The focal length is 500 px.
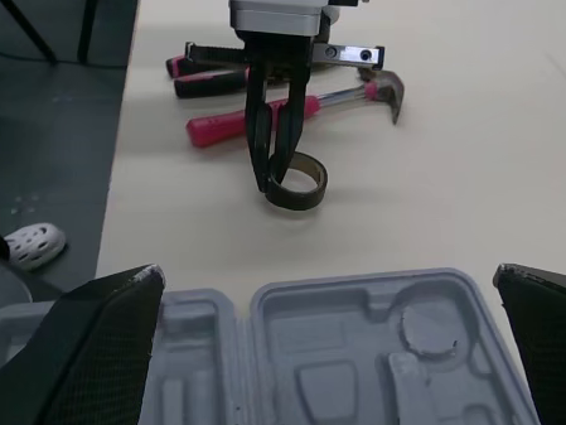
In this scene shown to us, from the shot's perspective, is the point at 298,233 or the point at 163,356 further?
the point at 298,233

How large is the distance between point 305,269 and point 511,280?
7.46 inches

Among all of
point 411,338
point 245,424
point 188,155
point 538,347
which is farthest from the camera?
point 188,155

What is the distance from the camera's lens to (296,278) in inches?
10.86

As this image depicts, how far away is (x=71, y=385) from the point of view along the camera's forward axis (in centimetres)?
6.1

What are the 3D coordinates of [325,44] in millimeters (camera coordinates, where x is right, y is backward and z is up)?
(27, -314, 105)

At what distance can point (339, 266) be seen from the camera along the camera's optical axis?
0.283m

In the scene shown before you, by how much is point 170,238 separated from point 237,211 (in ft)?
0.148

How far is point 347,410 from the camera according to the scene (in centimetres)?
21.7

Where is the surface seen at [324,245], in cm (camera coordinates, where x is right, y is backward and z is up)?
(2.5, -29.3, -2.0)

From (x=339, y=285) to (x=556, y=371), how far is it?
17.7 cm

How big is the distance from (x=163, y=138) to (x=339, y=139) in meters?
0.128

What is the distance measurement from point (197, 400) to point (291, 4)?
18.1 cm

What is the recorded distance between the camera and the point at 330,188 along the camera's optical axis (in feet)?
1.075

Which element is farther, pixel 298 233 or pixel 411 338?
pixel 298 233

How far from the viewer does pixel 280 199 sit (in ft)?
0.996

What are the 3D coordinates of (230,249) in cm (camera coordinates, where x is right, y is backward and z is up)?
(-3.1, -28.9, -2.2)

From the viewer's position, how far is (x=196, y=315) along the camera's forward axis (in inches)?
9.48

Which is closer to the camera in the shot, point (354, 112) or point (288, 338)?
point (288, 338)

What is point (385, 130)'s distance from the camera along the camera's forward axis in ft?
1.228

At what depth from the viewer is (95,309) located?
0.232 feet

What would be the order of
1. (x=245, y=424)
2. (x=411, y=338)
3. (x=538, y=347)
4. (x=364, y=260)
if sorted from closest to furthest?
(x=538, y=347) < (x=245, y=424) < (x=411, y=338) < (x=364, y=260)
